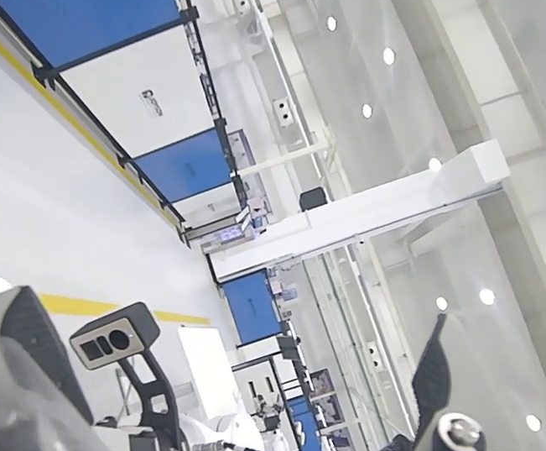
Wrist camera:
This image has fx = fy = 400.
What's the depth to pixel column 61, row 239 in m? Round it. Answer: Its depth is about 2.2 meters.
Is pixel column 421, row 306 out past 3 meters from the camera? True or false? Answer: True
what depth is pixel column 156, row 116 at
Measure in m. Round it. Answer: Looks like 3.5 meters.
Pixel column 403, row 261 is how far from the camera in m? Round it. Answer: The depth is 6.9 meters.
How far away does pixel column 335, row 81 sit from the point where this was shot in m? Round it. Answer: It's about 7.0 meters away.
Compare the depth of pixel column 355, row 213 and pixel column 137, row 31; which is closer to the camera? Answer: Closer: pixel column 137, row 31
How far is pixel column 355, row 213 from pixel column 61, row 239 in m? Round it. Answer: About 4.3 meters.
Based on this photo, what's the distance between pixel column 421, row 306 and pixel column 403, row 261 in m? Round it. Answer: It comes to 0.8 meters.
